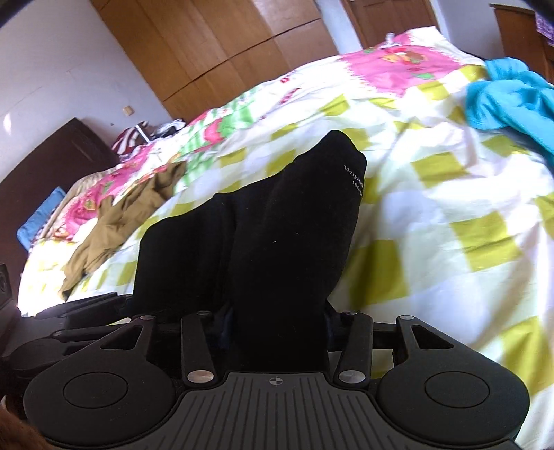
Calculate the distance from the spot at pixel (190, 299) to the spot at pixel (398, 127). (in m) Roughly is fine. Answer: 0.33 m
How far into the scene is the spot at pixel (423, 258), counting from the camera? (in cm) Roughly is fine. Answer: 18 cm
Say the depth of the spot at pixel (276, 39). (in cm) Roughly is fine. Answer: 158 cm
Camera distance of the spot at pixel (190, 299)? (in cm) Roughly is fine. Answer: 15 cm
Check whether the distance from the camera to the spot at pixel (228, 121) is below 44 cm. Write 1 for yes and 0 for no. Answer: 0
